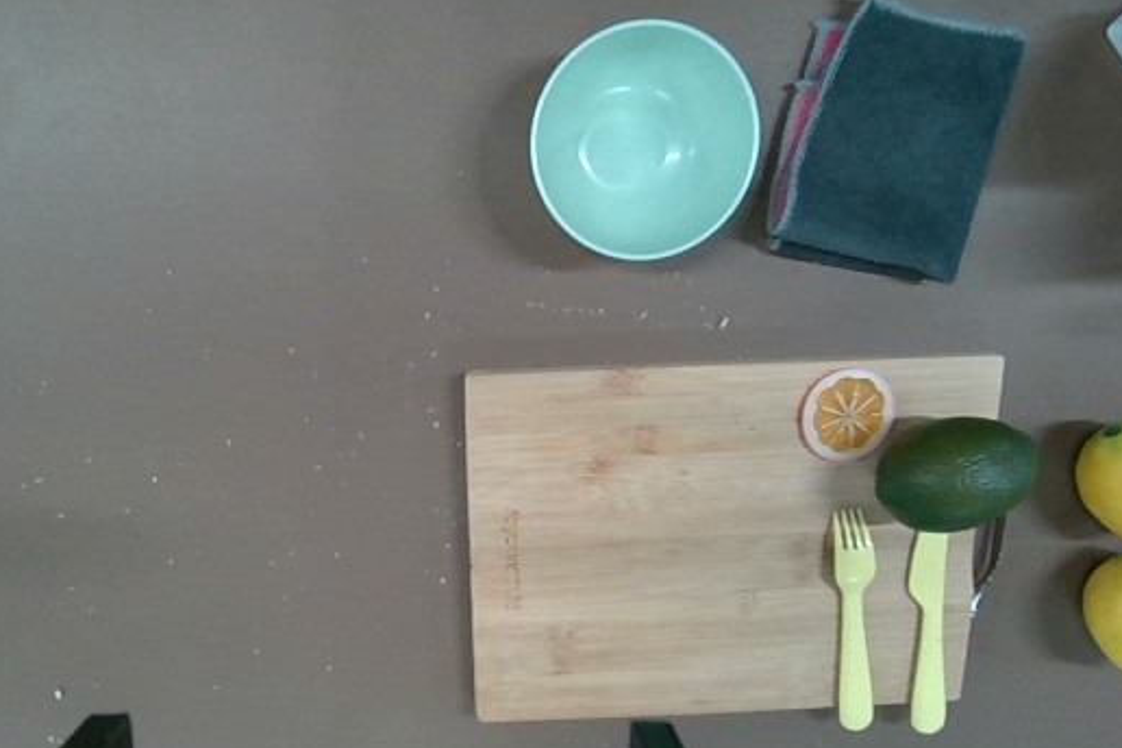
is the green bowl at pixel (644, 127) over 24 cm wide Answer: nope
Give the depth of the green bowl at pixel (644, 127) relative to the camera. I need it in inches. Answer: 18.7 in
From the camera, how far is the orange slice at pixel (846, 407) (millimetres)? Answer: 509 mm
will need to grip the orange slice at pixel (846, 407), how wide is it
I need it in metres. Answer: 0.059 m
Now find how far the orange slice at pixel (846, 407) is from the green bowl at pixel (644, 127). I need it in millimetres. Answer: 208 mm
